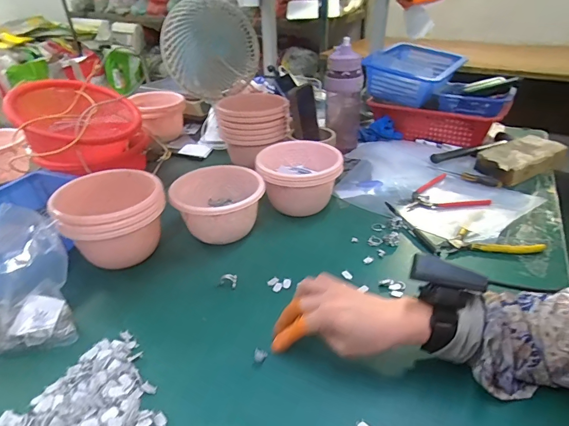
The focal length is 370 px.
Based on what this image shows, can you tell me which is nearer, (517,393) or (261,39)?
(517,393)

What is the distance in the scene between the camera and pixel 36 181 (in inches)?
27.39

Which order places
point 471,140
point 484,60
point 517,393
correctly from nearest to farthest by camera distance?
point 517,393
point 471,140
point 484,60

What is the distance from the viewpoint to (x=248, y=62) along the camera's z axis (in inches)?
35.69

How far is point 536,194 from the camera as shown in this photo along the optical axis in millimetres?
720

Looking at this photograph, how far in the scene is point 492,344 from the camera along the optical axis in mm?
355

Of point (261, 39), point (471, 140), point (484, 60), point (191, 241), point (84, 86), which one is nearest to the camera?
point (191, 241)

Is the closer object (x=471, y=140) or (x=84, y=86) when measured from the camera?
(x=84, y=86)

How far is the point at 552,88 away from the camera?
168.1cm

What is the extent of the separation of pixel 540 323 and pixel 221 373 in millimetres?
331

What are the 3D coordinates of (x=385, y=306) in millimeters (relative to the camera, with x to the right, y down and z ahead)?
(107, 99, 394)

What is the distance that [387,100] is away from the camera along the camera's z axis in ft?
3.063

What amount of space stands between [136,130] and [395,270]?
594 mm

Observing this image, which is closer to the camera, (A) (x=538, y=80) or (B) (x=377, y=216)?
(B) (x=377, y=216)

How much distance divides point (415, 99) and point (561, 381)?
2.266ft

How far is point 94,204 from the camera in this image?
1.945 feet

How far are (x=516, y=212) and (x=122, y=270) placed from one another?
668 mm

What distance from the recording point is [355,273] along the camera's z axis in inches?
21.20

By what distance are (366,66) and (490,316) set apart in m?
0.682

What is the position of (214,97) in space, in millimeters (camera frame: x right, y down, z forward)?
(-169, -279, 894)

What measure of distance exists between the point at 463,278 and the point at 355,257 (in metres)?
0.209

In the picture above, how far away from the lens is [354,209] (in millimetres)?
695

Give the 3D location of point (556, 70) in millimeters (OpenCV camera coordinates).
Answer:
(1230, -646, 1687)
